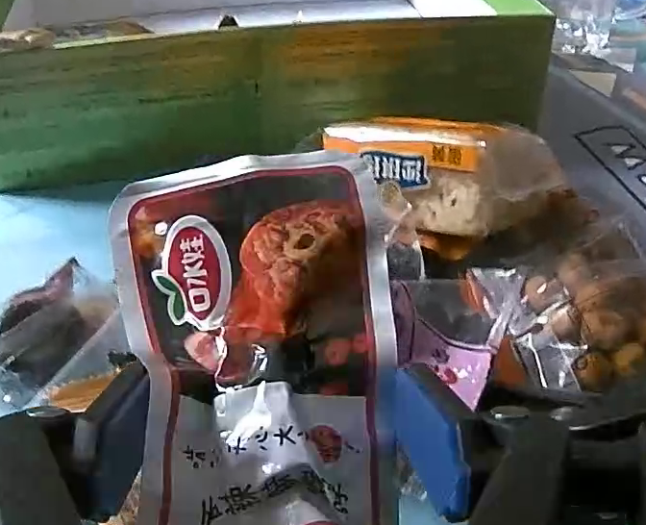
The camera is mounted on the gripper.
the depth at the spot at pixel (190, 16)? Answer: 47 centimetres
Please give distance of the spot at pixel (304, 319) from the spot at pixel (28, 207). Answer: 19 centimetres
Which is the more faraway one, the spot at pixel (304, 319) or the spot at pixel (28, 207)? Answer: the spot at pixel (28, 207)
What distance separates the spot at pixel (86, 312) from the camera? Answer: 24 centimetres
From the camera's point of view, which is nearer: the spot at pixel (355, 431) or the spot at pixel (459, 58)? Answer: the spot at pixel (355, 431)
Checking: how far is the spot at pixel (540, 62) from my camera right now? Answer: 33 centimetres
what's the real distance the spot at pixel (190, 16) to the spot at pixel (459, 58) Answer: 23 centimetres
